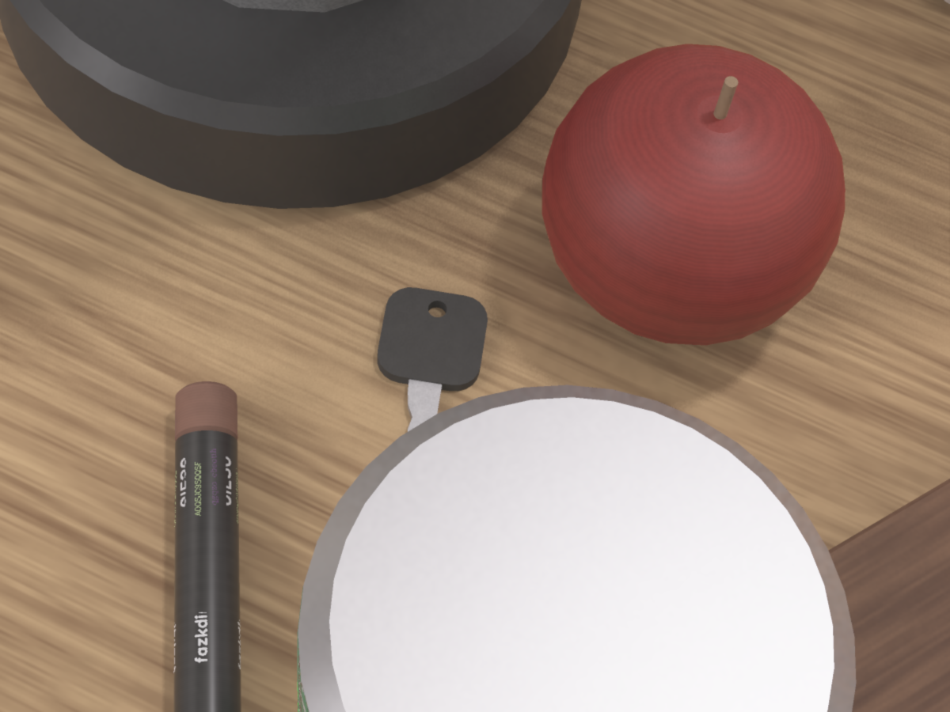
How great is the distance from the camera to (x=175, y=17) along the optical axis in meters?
0.369

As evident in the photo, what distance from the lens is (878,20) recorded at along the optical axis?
430 mm

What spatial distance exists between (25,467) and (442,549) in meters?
0.146

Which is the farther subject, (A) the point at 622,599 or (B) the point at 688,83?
(B) the point at 688,83

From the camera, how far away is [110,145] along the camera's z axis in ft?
1.258

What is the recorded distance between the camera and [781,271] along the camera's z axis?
347 millimetres

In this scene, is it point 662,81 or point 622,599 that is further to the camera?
point 662,81

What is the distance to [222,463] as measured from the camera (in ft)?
1.145

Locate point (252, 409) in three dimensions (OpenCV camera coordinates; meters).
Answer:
(-0.045, 0.011, 0.368)

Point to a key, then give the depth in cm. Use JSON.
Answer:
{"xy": [431, 346], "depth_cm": 37.5}

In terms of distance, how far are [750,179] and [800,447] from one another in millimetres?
65

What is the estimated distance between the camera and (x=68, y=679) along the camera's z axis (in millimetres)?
338

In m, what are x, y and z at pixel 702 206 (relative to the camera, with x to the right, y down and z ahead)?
(0.043, -0.028, 0.338)

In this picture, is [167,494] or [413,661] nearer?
[413,661]

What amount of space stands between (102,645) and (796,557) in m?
0.153

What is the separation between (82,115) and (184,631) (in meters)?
0.116

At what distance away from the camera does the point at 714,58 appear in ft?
1.159

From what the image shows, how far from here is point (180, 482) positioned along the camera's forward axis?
34.8cm
